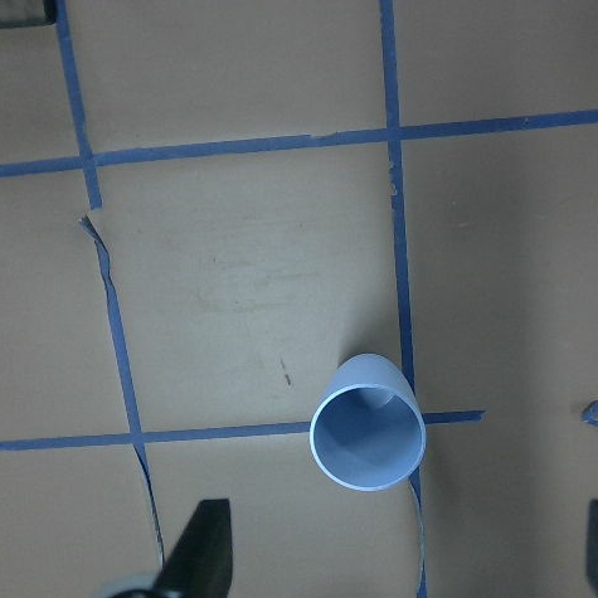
Prompt: Forward gap along the gripper's pointing direction between gripper tips and the blue cup located at <369, 428>?
Response: 30.9 cm

Prompt: Where does the blue cup located at <369, 428> sit laterally compared with the fingertips?
Response: 0.7 cm to the left

